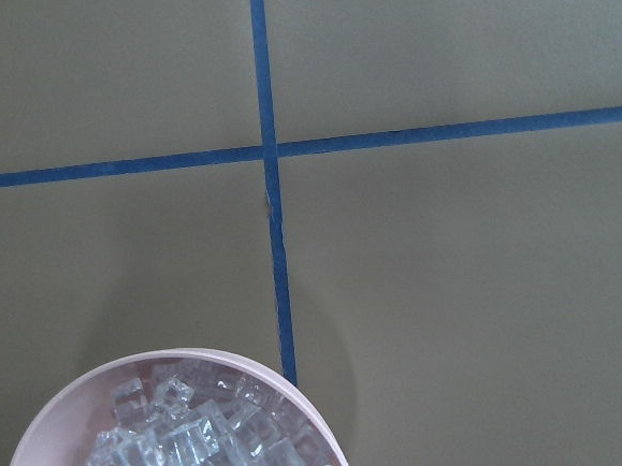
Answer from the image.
- Estimate, in the real 3D scene, the distance from the spot at pixel 206,253 to the spot at pixel 580,432.
Options: 293 millimetres | 456 millimetres
- 293 millimetres
- How far does the camera sit from the spot at pixel 256,81?
Options: 187 millimetres | 360 millimetres | 691 millimetres | 1328 millimetres
- 360 millimetres
- Please estimate how far the spot at pixel 257,66 lies from the spot at pixel 514,288.
Options: 373 millimetres | 157 millimetres | 102 millimetres | 242 millimetres
- 242 millimetres
- Tell me the distance from the viewpoint to the spot at pixel 580,432.
Options: 350 millimetres | 208 millimetres | 124 millimetres
- 350 millimetres
- Can you tell how far the spot at pixel 217,96 is from the camera?
Options: 212 millimetres | 361 millimetres | 125 millimetres | 616 millimetres
- 361 millimetres
- Estimate the camera's range to the spot at pixel 514,288.
Options: 567 millimetres | 914 millimetres | 352 millimetres | 1474 millimetres
- 352 millimetres
- is the camera less than 500 millimetres away from the spot at pixel 257,66
Options: No | Yes
- Yes
